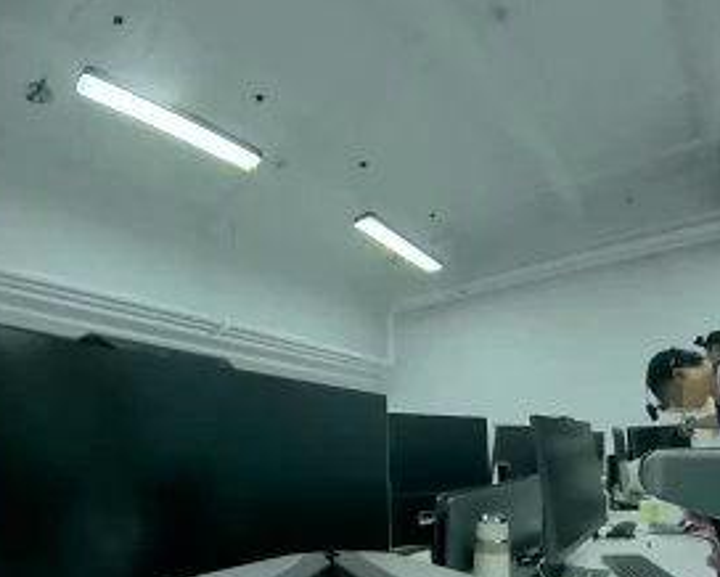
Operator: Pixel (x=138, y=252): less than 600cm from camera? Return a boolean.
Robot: true
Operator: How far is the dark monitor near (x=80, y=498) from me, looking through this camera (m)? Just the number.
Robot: 0.209
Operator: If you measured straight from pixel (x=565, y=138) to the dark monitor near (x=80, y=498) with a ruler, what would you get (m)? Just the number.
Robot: 3.761
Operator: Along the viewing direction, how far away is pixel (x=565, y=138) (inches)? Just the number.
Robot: 123.6
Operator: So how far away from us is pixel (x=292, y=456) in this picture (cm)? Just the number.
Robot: 34.2
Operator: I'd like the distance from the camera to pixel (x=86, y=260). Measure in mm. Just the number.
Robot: 2790
